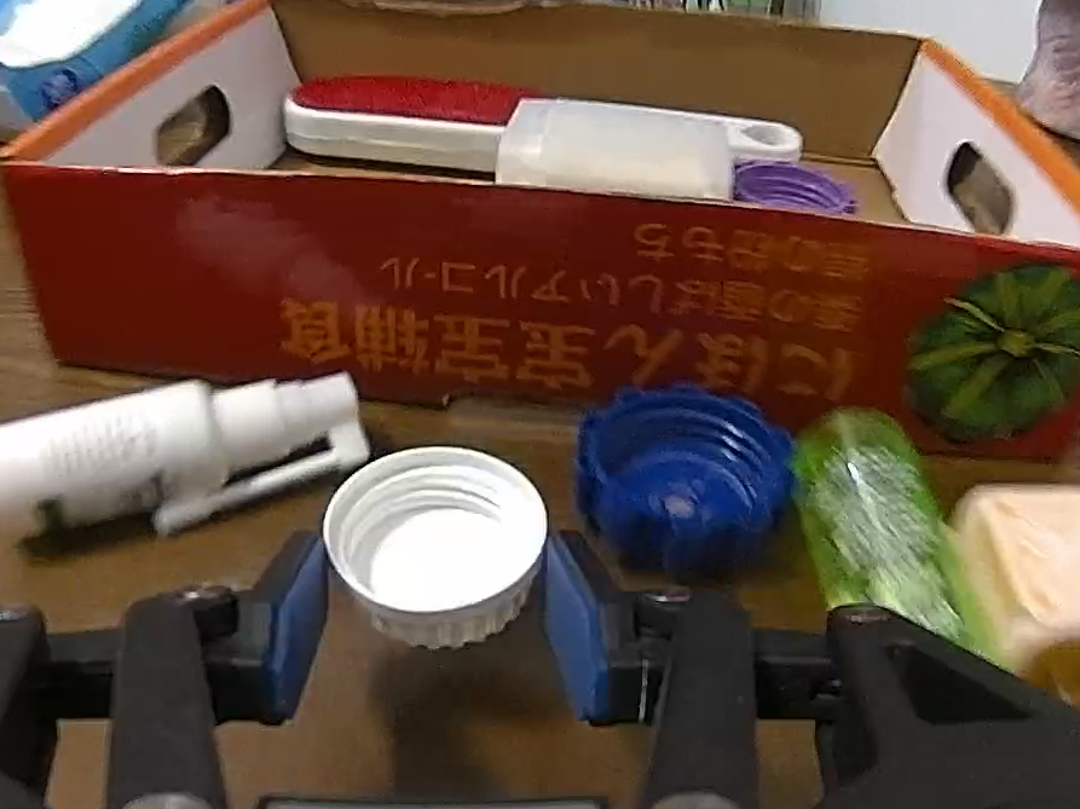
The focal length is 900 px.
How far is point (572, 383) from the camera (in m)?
0.24
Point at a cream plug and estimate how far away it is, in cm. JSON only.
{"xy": [1057, 571], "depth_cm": 14.8}
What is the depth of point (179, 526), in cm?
21.5
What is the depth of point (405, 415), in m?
0.25
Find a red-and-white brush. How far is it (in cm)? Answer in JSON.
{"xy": [410, 111], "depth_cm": 38.0}
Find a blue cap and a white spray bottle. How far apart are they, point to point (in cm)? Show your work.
Blue cap: pixel (688, 480), depth ≈ 19.8 cm
White spray bottle: pixel (156, 450), depth ≈ 20.7 cm
Offset in the image plane ≈ 12.4 cm
Depth offset = 20.7 − 19.8 = 0.9 cm
Distance = √(offset in the image plane² + depth offset²) = √(12.4² + 0.9²) = 12.4 cm
